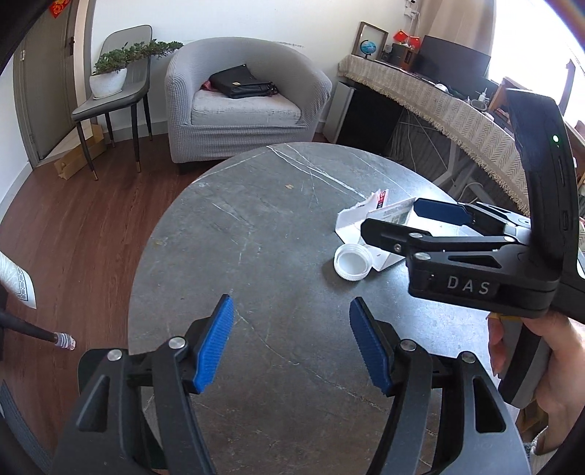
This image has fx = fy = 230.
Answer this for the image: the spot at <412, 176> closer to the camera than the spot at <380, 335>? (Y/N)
N.
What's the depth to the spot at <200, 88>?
~0.922 metres.
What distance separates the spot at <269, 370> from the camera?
~0.120 metres.
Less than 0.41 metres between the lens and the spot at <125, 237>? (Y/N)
N.
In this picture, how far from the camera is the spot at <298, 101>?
~0.897 metres.
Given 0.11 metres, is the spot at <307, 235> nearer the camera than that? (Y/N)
N.
